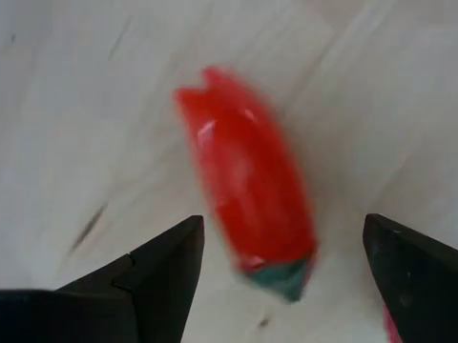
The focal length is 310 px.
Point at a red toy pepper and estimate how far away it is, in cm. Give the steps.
Position in the image: (250, 190)
Opposite edges: (211, 200), (296, 166)
Size in pixels = √((296 − 211)² + (200 − 166)²) = 92 px
Actual size ≈ 2.9 cm
Depth = focal length × actual size / size in pixels = 310 × 2.9 / 92 = 9.8 cm
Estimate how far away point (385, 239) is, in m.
0.084
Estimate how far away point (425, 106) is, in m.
0.102
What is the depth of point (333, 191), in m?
0.113
